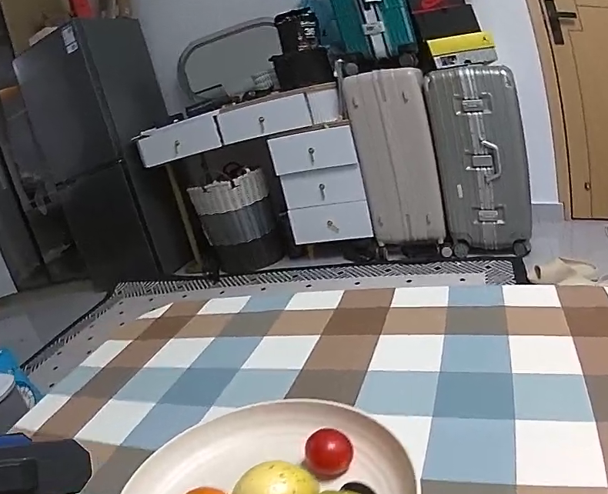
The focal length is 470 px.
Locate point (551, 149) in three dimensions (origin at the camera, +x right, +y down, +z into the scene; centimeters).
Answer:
(125.9, -57.5, 217.7)

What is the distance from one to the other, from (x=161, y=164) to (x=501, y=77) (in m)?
1.634

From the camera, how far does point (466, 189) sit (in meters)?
1.919

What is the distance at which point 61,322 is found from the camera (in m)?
2.395

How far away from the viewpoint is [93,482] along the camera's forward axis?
0.337 m

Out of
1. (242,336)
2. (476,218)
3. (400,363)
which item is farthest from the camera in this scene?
(476,218)

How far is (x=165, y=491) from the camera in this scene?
11.90 inches

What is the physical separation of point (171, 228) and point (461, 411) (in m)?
2.384

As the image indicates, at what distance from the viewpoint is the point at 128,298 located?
8.107 feet

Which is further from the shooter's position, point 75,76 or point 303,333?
point 75,76

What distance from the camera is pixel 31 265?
3150mm

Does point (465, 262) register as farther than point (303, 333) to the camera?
Yes

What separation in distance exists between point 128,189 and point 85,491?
2.205 metres

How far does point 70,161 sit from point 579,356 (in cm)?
263.1

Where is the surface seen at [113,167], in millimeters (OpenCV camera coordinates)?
(-969, -461, 2336)

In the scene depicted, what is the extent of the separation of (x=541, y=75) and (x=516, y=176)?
2.365ft

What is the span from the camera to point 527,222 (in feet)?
6.091

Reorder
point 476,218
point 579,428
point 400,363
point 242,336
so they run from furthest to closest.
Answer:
point 476,218, point 242,336, point 400,363, point 579,428

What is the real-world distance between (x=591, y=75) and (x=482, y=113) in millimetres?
877

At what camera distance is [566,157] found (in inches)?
85.60

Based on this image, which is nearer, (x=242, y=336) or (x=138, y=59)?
(x=242, y=336)

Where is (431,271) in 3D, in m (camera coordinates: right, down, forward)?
(0.540, 0.084, 1.970)

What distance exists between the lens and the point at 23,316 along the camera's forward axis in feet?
8.849
